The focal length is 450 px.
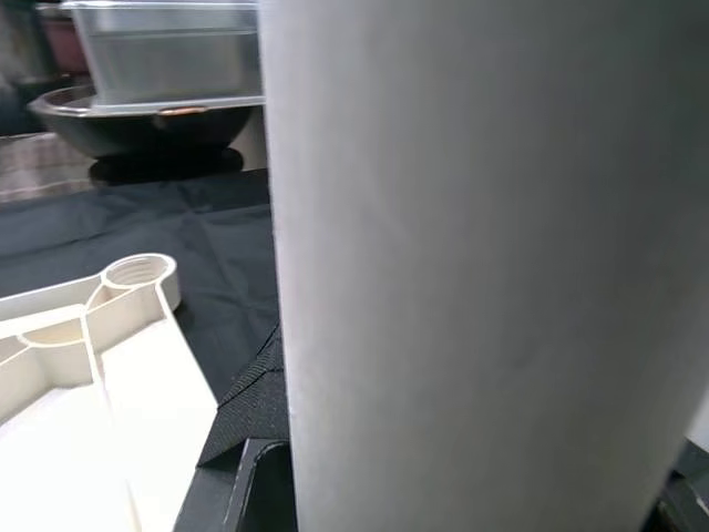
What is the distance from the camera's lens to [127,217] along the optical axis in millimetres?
457

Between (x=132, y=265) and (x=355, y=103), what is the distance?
0.331 m

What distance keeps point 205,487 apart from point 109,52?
69.0 centimetres

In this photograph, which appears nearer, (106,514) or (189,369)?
(106,514)

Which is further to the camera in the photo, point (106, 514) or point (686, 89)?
point (106, 514)

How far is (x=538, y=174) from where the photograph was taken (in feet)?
0.128

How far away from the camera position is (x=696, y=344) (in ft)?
0.156

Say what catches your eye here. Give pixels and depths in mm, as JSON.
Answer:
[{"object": "leg", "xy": [476, 267], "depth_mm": 43}]

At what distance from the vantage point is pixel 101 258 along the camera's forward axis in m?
0.383

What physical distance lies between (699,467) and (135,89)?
720 mm

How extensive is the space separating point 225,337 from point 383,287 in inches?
10.58

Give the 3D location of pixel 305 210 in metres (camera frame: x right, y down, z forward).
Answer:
(-0.005, -0.005, 0.046)

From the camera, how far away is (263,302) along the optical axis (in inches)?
12.88

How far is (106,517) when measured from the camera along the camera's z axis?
188 millimetres

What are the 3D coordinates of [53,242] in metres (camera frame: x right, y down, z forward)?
(-0.285, -0.012, 0.411)

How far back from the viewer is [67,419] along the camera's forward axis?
23.7cm

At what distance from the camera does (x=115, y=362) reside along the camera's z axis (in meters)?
0.261

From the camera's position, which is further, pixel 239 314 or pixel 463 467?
pixel 239 314
